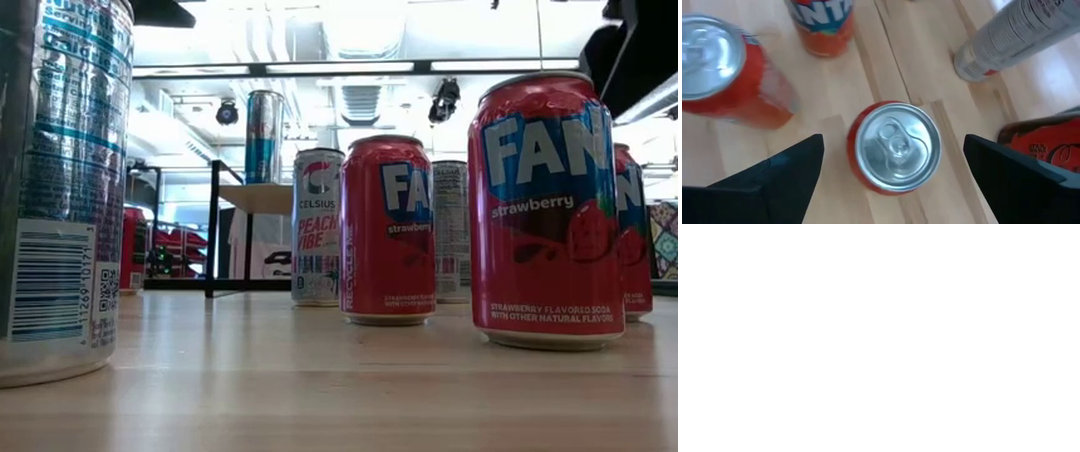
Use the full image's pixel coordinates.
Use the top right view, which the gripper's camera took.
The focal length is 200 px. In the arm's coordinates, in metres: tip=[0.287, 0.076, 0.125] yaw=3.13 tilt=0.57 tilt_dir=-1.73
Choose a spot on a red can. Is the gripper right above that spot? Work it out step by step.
Red can: pixel (895, 147)
Going straight down, the gripper lands at: (895, 145)
Error right in the image ≈ 0.000 m
Error up in the image ≈ -0.001 m
Image right, in the arm's axes = (cos(yaw), sin(yaw)) = (cos(3.13), sin(3.13)) = (-1.000, 0.012)
Image up, in the arm's axes = (-sin(yaw), cos(yaw)) = (-0.012, -1.000)
Move = error right * image right + error up * image up = 0.000 * (-1.000, 0.012) + (-0.001) * (-0.012, -1.000) = (0.000, 0.001) m
Target = tip + move = (0.287, 0.076) + (0.000, 0.001) = (0.287, 0.077) m
Distance to move = sqrt(0.000^2 + 0.001^2) = 0.001 m
Lined up (within 0.02 m)? 0.001 < 0.02, so yes
